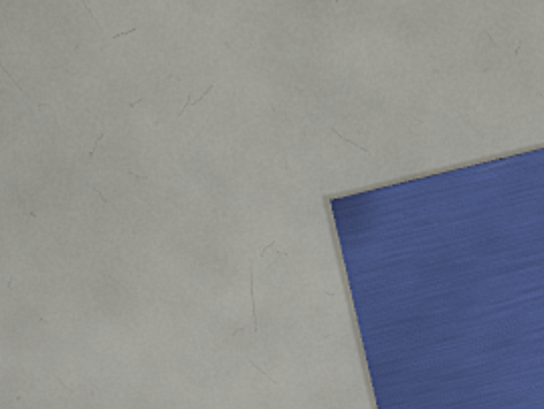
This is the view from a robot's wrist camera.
Guess how far the surface at (342, 314) is from the lens. Round it.
Roughly 0.19 m.
Report the depth value at the surface at (37, 264). Round it.
Roughly 0.19 m.
Compute the depth of the surface at (381, 223) in camera coordinates. Round it.
Roughly 0.18 m.
Guess how far the surface at (37, 387) is from the lens. Round it.
Roughly 0.20 m.
Is the surface at (15, 280) at less than 0.1 m from the camera?
No.
How far is the surface at (37, 264) from the surface at (37, 387)? Round it.
Roughly 0.04 m.
